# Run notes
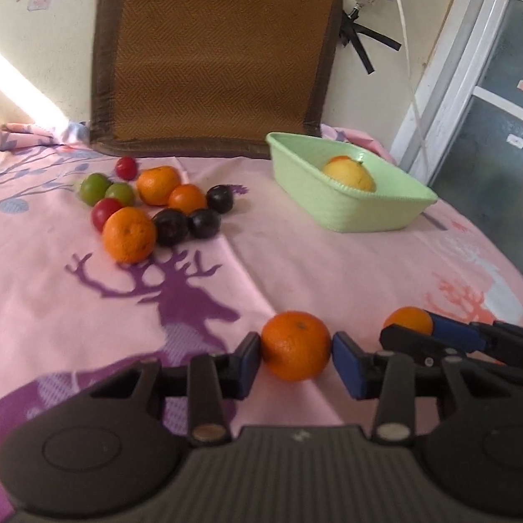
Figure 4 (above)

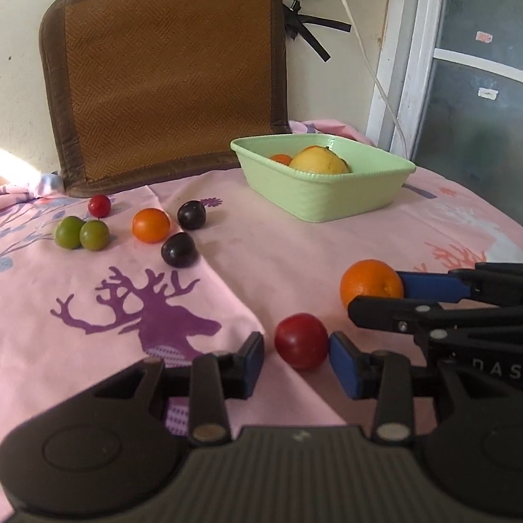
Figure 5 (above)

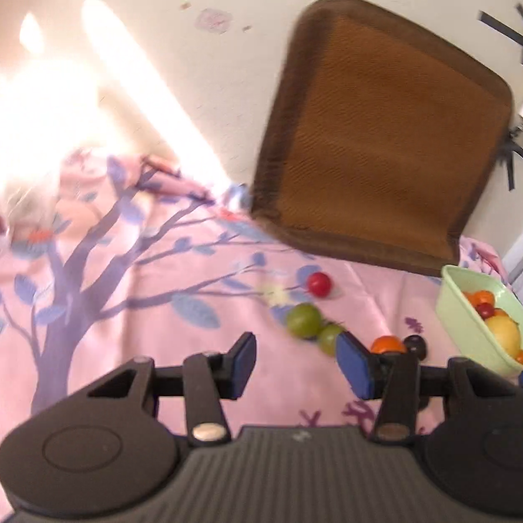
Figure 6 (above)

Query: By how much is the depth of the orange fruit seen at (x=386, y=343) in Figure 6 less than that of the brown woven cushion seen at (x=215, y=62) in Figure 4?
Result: 121 mm
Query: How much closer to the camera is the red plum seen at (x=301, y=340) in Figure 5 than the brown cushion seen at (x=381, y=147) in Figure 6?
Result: 251 mm
